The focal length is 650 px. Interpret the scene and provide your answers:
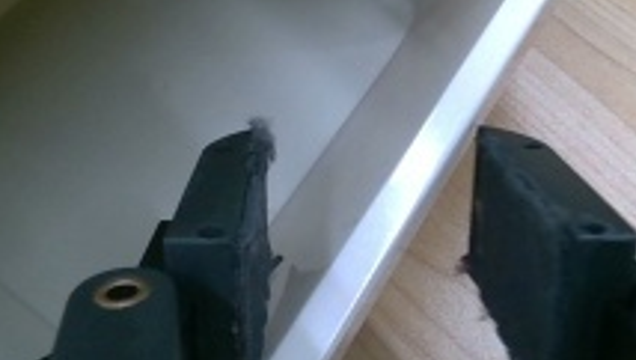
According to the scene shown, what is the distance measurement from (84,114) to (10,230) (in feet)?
0.119

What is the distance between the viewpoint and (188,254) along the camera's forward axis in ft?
0.230

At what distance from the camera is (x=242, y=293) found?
0.232 feet

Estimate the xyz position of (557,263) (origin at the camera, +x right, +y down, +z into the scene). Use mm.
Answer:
(27, 9, 73)

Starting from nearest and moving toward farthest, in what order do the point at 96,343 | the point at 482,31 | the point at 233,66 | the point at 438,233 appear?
the point at 96,343 → the point at 482,31 → the point at 438,233 → the point at 233,66

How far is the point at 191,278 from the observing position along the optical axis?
0.071 m

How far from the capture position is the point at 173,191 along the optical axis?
164mm

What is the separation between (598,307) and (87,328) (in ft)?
0.181

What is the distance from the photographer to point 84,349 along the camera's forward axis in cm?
6.1

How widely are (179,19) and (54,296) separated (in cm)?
8.6

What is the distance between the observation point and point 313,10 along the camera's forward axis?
18.7cm

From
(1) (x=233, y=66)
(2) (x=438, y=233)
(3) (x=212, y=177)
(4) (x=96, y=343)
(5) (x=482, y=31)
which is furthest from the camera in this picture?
(1) (x=233, y=66)

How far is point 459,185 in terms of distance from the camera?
0.536ft

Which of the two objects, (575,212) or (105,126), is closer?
(575,212)

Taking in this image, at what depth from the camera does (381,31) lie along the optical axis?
7.11 inches

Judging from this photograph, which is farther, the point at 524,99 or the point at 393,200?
the point at 524,99

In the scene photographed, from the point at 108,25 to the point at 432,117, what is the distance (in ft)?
0.455

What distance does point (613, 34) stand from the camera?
181 mm

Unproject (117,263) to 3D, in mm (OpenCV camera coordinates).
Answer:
(-48, 20, 155)

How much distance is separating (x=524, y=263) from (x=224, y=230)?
3.8 centimetres

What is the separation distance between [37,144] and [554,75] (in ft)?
0.468

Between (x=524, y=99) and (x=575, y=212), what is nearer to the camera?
(x=575, y=212)

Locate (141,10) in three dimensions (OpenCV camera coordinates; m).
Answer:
(-0.054, -0.051, 0.192)
